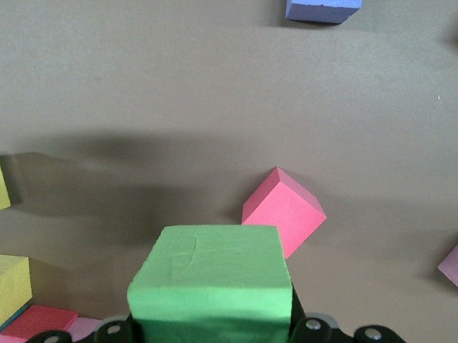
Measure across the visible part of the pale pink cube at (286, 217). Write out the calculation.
Real size ≈ 7.2 cm
Endpoints: (255, 191), (308, 235)
Size in the image = √((308 − 255)² + (235 − 191)²) = 69 px
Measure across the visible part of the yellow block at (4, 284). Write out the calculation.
Real size ≈ 7.8 cm
Endpoints: (4, 255), (4, 322)
Size in the image = 322 − 255 = 67 px
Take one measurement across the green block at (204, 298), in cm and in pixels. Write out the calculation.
Real size ≈ 5.9 cm
Endpoints: (128, 298), (292, 298)
Size in the image = 292 − 128 = 164 px
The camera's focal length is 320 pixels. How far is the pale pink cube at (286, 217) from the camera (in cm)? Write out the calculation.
Depth = focal length × real size ÷ size in the image = 320 × 7.2 ÷ 69 = 33.4 cm
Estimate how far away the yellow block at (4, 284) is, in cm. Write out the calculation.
Depth = focal length × real size ÷ size in the image = 320 × 7.8 ÷ 67 = 37.3 cm
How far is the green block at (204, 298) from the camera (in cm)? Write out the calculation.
Depth = focal length × real size ÷ size in the image = 320 × 5.9 ÷ 164 = 11.5 cm
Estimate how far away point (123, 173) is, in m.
0.367
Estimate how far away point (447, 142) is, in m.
0.342
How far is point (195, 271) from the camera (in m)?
0.123
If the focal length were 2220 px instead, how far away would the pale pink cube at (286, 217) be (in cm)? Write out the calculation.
Depth = focal length × real size ÷ size in the image = 2220 × 7.2 ÷ 69 = 231.7 cm
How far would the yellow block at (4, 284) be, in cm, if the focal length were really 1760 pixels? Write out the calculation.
Depth = focal length × real size ÷ size in the image = 1760 × 7.8 ÷ 67 = 204.9 cm
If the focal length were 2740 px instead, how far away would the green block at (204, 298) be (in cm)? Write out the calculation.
Depth = focal length × real size ÷ size in the image = 2740 × 5.9 ÷ 164 = 98.6 cm
